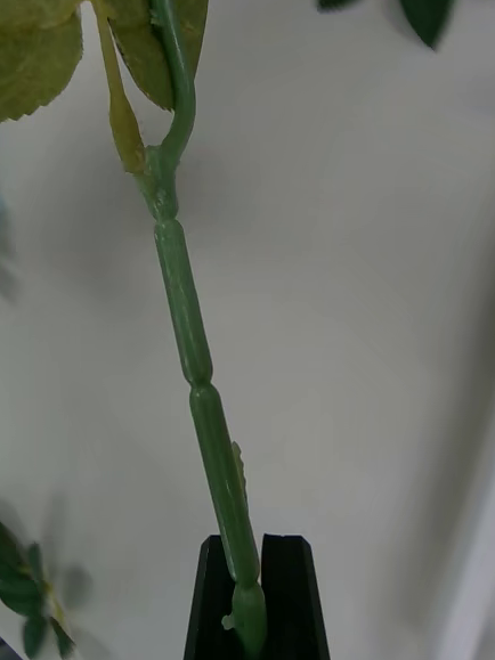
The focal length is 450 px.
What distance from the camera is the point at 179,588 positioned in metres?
0.287

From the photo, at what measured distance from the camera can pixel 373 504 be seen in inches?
9.48

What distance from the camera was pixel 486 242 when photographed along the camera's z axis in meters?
0.225

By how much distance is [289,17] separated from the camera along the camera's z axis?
0.920 feet

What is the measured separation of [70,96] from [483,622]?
17.37 inches

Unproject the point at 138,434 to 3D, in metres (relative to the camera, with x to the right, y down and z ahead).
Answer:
(-0.075, 0.072, 0.309)

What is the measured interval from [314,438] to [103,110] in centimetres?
28.8

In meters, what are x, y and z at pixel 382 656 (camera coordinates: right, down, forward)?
(0.071, 0.171, 0.234)

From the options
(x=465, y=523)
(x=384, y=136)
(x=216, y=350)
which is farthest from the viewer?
(x=216, y=350)

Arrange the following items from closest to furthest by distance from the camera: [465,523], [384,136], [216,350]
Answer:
[465,523] → [384,136] → [216,350]

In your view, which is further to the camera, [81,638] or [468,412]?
[81,638]

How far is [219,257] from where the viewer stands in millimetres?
291

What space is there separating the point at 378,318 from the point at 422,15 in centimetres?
17.1

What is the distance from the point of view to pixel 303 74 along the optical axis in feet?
0.898

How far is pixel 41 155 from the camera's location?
0.368m

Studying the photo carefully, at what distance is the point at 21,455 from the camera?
14.03 inches

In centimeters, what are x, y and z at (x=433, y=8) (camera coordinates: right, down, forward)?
(10.3, -17.7, 24.2)

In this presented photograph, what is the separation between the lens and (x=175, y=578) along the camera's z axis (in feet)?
0.950

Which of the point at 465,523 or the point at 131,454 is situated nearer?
the point at 465,523

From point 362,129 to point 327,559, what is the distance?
0.802 feet

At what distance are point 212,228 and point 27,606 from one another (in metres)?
0.314

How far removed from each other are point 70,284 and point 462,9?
1.007 ft

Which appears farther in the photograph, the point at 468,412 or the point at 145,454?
the point at 145,454
